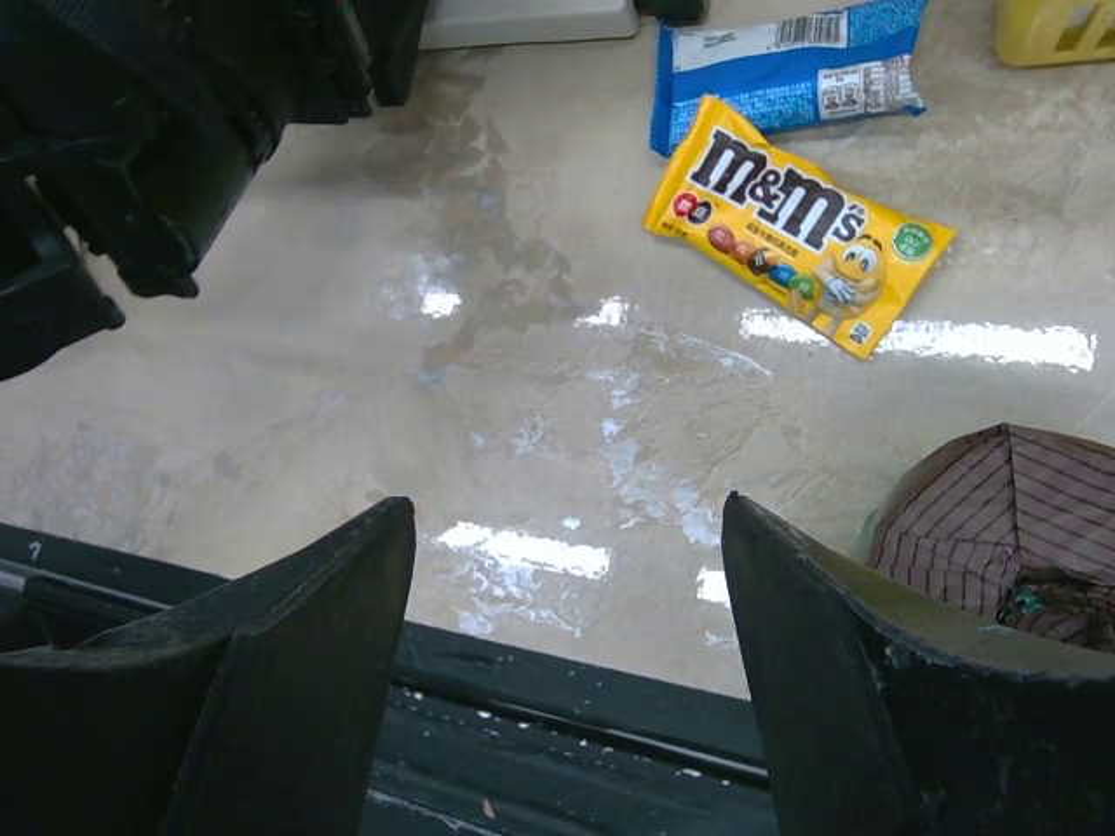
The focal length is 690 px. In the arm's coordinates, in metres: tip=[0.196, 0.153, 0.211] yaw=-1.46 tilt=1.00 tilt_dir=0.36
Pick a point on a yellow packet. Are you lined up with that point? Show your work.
Yellow packet: at (842, 260)
Where the gripper would land if lowered vertically: (717, 496)
Offset right in the picture ≈ 0.060 m
Offset up in the picture ≈ 0.104 m
Picture right, in the arm's axes = (cos(yaw), sin(yaw)) = (cos(-1.46), sin(-1.46)) = (0.111, -0.994)
Picture up, in the arm's axes = (-sin(yaw), cos(yaw)) = (0.994, 0.111)
Move = offset right × picture right + offset up × picture up = 0.060 × (0.111, -0.994) + 0.104 × (0.994, 0.111) = (0.110, -0.048) m
New position = tip + move = (0.196, 0.153) + (0.110, -0.048) = (0.306, 0.105) m
Length of the move = √(0.110² + (-0.048)²) = 0.120 m
Lined up (within 0.02 m)? 0.120 ≥ 0.02, so no
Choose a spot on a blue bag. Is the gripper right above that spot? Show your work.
Blue bag: at (830, 65)
Where the gripper would land if lowered vertically: (717, 496)
Offset right in the picture ≈ 0.058 m
Offset up in the picture ≈ 0.185 m
Picture right, in the arm's axes = (cos(yaw), sin(yaw)) = (cos(-1.46), sin(-1.46)) = (0.111, -0.994)
Picture up, in the arm's axes = (-sin(yaw), cos(yaw)) = (0.994, 0.111)
Move = offset right × picture right + offset up × picture up = 0.058 × (0.111, -0.994) + 0.185 × (0.994, 0.111) = (0.190, -0.037) m
New position = tip + move = (0.196, 0.153) + (0.190, -0.037) = (0.386, 0.116) m
Length of the move = √(0.190² + (-0.037)²) = 0.194 m
Lined up (within 0.02 m)? 0.194 ≥ 0.02, so no
